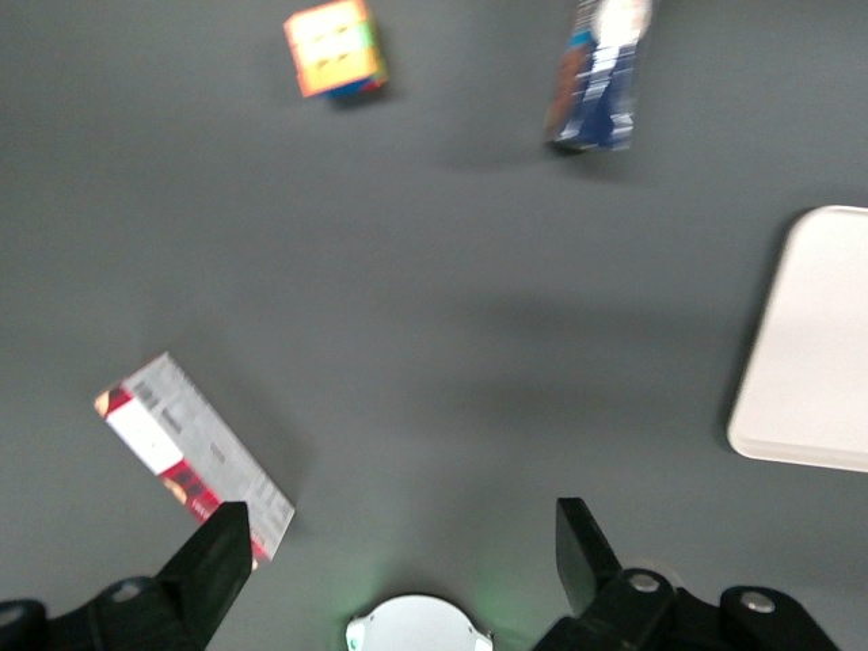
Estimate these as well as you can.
sideways move to the box at column 155, row 410 (cm; use signs: + is right): -26
the box at column 155, row 410 depth along approach from the gripper tips (cm): 34
